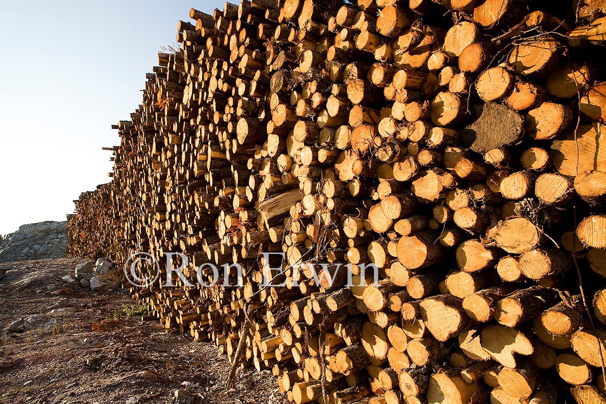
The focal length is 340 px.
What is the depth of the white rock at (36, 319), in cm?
516.8
